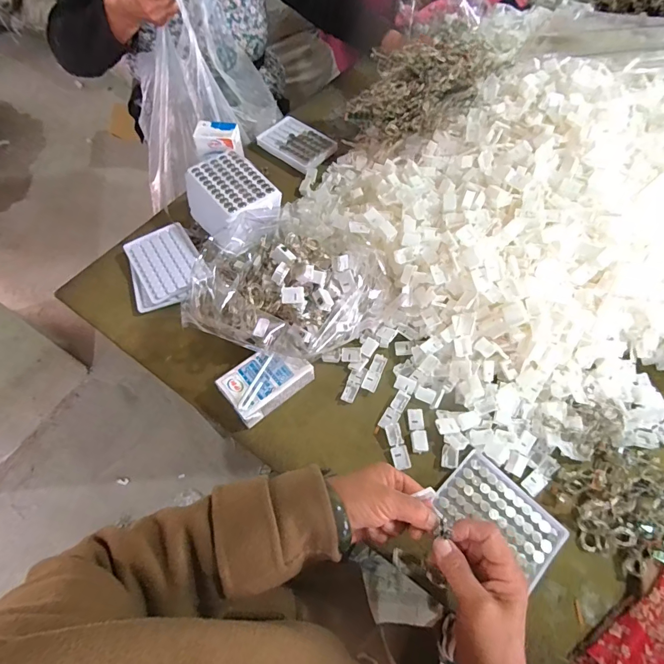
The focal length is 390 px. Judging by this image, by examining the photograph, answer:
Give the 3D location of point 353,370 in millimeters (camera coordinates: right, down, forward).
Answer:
(29, 52, 527)

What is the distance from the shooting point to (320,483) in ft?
1.149

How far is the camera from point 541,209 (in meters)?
0.505

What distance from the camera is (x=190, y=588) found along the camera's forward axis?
1.039ft

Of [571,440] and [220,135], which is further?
[220,135]

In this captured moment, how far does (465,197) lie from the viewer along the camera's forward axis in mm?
519

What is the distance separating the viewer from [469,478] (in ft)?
1.498

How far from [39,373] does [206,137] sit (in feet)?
2.851

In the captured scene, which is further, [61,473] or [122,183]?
[122,183]

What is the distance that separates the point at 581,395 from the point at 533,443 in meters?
0.085

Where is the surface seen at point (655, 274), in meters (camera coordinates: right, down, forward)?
(0.425, -0.076, 0.515)

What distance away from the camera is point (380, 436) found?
0.491 metres

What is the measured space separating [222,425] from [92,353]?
1.071 m

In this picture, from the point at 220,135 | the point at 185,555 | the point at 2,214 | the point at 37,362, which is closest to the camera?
the point at 185,555

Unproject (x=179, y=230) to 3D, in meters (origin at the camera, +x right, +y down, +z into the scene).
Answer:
(-0.244, -0.163, 0.626)

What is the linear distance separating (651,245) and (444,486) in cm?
42.7

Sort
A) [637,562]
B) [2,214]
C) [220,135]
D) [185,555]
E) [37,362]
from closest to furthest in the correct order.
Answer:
[185,555]
[637,562]
[220,135]
[37,362]
[2,214]

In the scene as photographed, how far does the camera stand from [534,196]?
493 mm

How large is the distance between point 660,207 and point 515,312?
10.93 inches

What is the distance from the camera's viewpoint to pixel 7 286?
54.24 inches

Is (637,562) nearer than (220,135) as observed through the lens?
Yes

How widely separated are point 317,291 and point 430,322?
6.18 inches

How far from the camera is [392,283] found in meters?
0.547
